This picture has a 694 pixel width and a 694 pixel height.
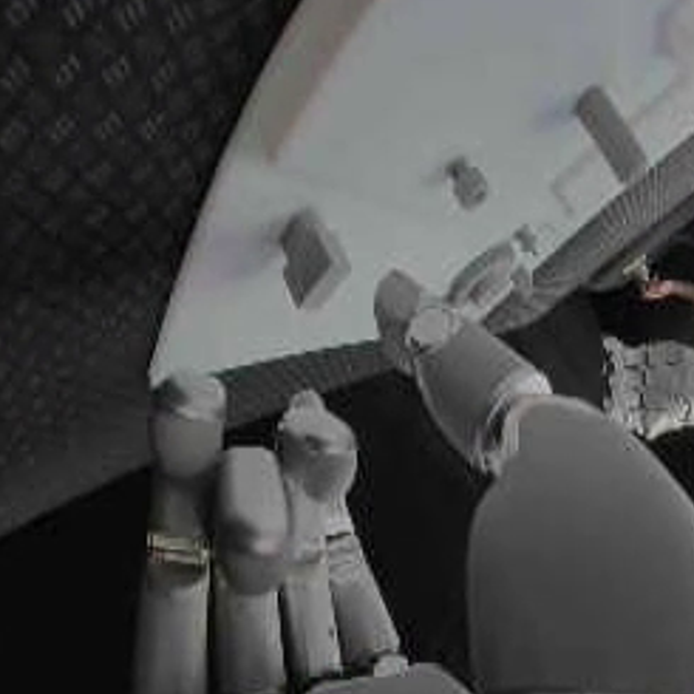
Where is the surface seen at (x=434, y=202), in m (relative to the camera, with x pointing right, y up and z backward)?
(0.040, 0.057, -0.179)

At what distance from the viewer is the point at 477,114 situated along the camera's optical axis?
12.4cm

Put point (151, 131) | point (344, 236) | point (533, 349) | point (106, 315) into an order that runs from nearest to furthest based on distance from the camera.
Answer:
point (151, 131) < point (106, 315) < point (344, 236) < point (533, 349)

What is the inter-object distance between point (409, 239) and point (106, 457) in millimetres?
195

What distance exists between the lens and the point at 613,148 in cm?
13.3

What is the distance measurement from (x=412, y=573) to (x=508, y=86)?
0.65 metres

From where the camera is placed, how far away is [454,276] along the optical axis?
0.963 ft

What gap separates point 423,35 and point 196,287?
104mm

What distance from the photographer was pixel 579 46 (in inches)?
4.35

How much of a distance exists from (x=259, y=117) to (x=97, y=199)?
47 mm

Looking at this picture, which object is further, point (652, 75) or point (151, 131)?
point (652, 75)

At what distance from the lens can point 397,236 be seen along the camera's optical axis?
195 mm

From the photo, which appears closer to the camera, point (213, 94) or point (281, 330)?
point (213, 94)

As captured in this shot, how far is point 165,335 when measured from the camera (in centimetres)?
15.8

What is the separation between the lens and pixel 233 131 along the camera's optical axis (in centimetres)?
10.6

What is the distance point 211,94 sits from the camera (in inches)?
3.66

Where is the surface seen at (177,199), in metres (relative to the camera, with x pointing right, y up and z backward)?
(-0.052, 0.037, -0.112)

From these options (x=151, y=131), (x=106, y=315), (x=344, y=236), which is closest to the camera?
(x=151, y=131)

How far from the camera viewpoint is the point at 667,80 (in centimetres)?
16.7

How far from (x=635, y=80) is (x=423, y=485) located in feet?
2.26

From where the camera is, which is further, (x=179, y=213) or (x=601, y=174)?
(x=601, y=174)

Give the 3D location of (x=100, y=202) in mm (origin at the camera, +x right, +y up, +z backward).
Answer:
(-68, 34, -95)
